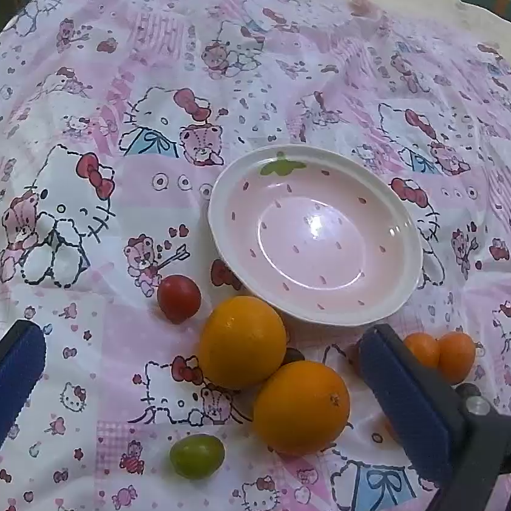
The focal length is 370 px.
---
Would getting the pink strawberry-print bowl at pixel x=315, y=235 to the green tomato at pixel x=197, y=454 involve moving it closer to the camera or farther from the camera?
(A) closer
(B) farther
(A)
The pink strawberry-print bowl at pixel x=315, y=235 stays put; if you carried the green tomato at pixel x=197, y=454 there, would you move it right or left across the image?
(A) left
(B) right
(B)
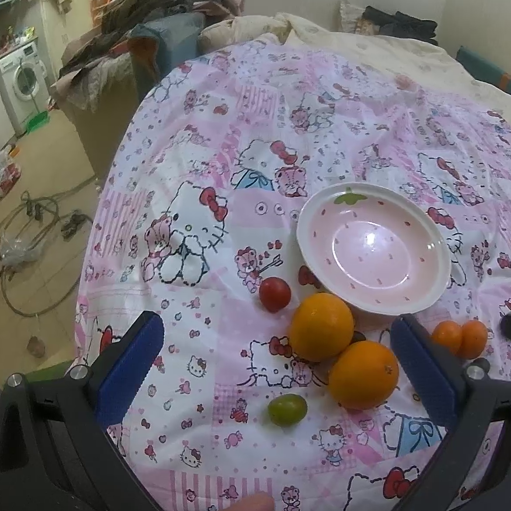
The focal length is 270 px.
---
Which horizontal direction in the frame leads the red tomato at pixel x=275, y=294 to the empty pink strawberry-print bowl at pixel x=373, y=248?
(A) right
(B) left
(A)
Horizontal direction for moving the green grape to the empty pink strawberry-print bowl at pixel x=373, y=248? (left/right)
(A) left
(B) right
(B)
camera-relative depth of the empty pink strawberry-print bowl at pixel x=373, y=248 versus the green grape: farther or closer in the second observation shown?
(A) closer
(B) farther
(B)
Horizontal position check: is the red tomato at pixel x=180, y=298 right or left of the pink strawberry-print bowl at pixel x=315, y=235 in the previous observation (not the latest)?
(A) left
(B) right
(A)
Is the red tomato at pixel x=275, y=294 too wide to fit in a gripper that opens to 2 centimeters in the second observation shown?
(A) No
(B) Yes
(B)
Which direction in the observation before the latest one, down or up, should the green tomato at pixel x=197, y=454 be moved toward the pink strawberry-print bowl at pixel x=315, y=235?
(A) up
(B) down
(A)
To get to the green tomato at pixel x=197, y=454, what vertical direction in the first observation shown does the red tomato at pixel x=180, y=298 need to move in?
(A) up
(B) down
(B)
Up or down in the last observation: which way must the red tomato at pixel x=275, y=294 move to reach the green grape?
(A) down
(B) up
(A)
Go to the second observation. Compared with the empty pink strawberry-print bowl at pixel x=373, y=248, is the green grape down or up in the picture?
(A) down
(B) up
(A)
